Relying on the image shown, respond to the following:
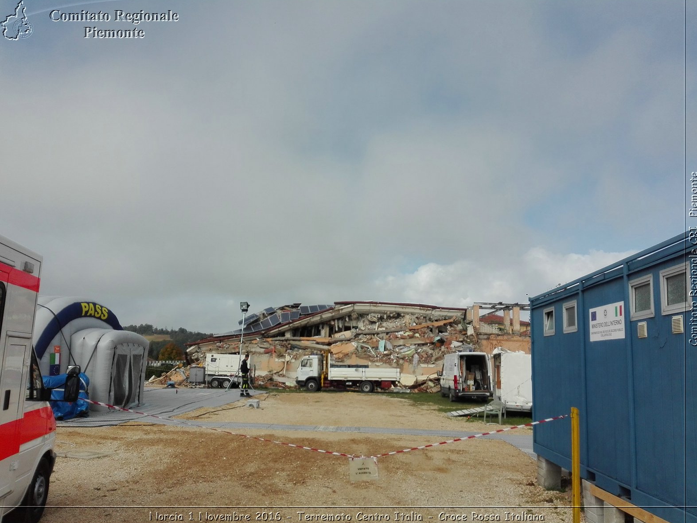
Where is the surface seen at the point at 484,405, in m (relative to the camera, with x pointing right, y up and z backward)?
(5.91, -6.30, -22.34)

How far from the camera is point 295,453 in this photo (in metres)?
11.1

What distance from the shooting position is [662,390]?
17.2ft

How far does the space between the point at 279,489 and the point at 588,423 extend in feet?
15.7

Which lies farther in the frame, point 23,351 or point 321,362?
point 321,362

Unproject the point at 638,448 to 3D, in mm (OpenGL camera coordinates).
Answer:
(3205, -2068, -5666)

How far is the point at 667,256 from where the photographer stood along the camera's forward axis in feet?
17.1

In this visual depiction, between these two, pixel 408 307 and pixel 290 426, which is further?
pixel 408 307

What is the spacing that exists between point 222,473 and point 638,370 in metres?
7.09

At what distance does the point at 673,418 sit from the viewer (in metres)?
5.01

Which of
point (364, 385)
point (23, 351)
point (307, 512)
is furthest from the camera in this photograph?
point (364, 385)

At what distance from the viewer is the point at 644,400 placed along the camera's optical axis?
557cm

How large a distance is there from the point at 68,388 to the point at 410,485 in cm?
563

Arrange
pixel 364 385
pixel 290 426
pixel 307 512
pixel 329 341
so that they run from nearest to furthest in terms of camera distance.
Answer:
pixel 307 512, pixel 290 426, pixel 364 385, pixel 329 341

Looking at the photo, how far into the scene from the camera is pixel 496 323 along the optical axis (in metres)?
37.2

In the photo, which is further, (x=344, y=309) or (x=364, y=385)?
(x=344, y=309)

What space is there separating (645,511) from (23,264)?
7004 mm

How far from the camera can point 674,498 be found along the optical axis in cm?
495

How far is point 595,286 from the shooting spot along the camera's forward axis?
22.7 feet

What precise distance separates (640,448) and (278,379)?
31254 millimetres

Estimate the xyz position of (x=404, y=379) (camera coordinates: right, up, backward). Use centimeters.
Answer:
(349, -739, -3197)

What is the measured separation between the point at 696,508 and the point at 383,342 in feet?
103

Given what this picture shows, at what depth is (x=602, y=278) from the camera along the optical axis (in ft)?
21.9
